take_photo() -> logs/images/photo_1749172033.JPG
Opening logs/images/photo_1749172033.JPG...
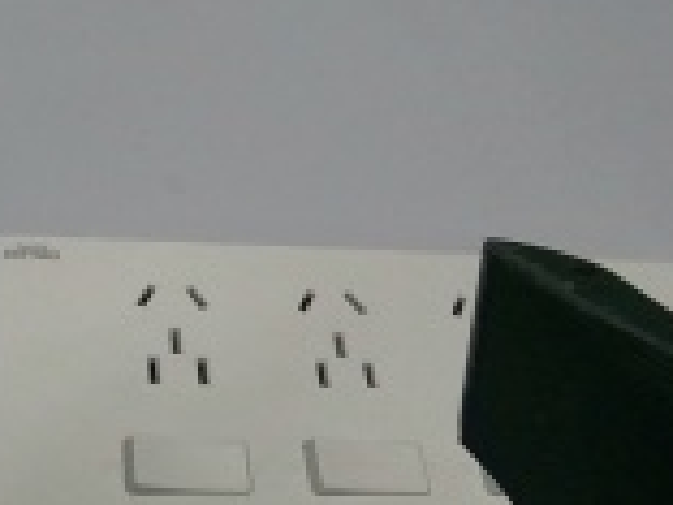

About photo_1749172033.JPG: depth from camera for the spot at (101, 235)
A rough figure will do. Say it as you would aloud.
Eleven inches
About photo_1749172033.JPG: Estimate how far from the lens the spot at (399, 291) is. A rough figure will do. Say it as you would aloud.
Eleven inches
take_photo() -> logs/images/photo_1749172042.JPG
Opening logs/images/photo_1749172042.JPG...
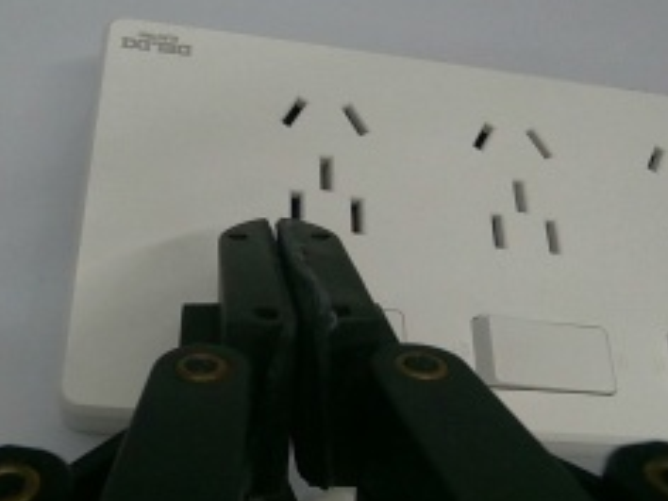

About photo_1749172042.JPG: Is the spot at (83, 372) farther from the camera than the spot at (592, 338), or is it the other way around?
The spot at (592, 338)
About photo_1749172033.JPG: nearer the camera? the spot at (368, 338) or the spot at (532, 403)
The spot at (532, 403)
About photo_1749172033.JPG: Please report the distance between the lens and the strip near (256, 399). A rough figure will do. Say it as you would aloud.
Nine inches
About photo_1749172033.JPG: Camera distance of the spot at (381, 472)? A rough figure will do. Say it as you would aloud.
Nine inches
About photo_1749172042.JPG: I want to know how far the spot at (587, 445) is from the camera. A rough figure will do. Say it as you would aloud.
Five inches
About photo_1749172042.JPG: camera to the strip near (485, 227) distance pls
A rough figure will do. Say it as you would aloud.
Five inches
